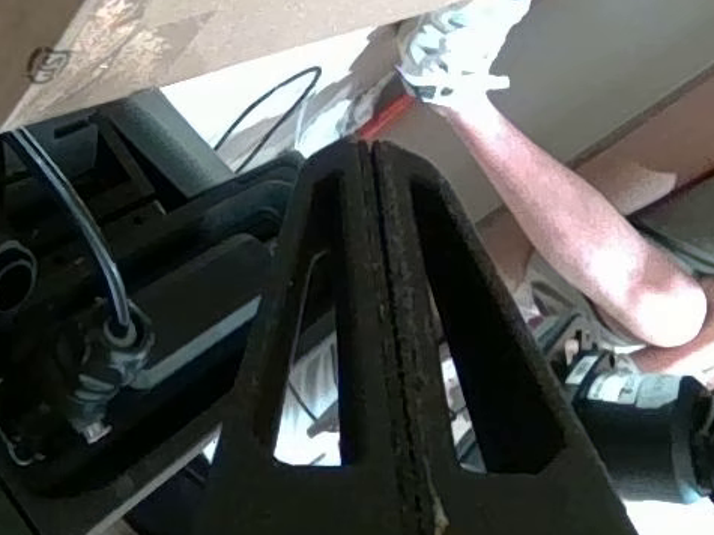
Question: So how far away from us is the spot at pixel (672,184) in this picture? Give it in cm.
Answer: 142.6 cm

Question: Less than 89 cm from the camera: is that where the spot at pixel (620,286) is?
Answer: Nope

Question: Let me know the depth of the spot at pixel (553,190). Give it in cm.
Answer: 113.7 cm

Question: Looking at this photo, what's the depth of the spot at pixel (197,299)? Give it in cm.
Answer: 34.4 cm

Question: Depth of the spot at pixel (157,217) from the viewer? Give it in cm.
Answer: 37.6 cm

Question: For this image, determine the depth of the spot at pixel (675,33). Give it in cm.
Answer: 128.5 cm

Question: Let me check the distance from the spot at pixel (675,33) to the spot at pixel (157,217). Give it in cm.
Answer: 106.7 cm

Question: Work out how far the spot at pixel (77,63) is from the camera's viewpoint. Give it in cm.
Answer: 19.6 cm

